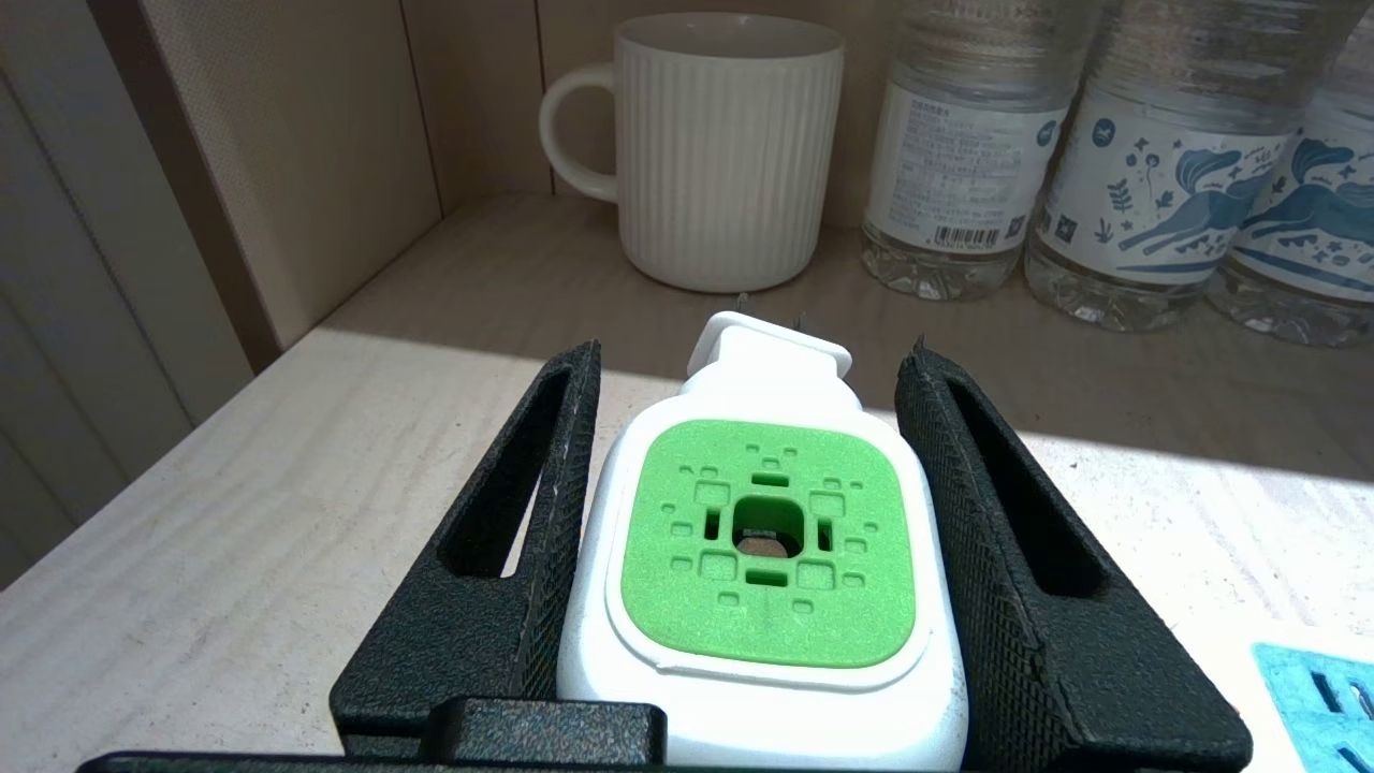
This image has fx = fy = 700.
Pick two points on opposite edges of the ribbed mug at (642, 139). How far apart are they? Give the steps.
True span ≈ 13.1 cm
Edges: (538, 123), (828, 168)
Apparent span = √((828 - 538)² + (168 - 123)²) = 293 px
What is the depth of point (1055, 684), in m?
0.07
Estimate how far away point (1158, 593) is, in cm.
19.0
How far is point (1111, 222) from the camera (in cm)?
27.7
